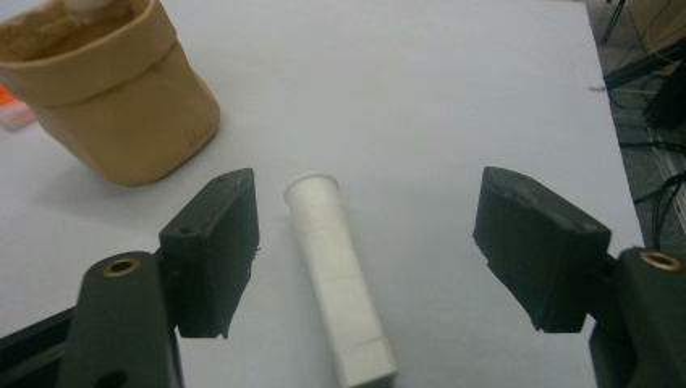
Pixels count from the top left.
the tan cup located at 112,89 distance from the white tube located at 340,283 (inches) = 5.0
pixel 685,170 distance from pixel 54,251 (inches) = 66.1
pixel 563,107 distance from pixel 152,16 (inches) = 9.2
pixel 558,81 distance from pixel 138,231 (inches) = 10.7
pixel 685,170 z-depth (inches) = 47.4
front-most of pixel 558,81, the white tube located at 340,283 = white tube located at 340,283
